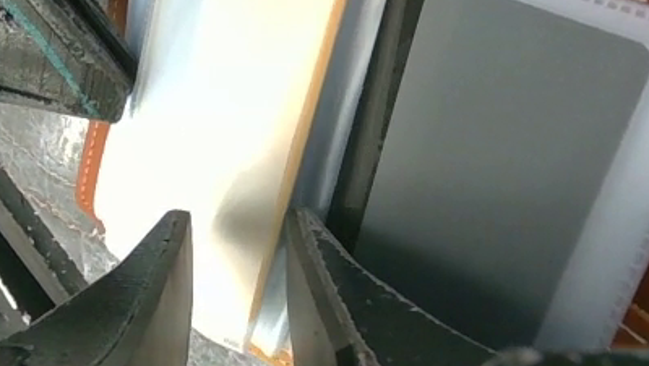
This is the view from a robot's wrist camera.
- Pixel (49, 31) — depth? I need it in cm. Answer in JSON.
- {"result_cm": 15.0}
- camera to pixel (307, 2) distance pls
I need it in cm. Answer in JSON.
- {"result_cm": 13.6}
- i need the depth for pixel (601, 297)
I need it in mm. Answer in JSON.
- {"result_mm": 113}
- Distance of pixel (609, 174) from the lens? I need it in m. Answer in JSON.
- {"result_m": 0.109}
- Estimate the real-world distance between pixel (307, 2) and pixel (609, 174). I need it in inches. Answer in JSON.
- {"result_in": 2.5}
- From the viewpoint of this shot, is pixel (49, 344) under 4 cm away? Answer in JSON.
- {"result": false}
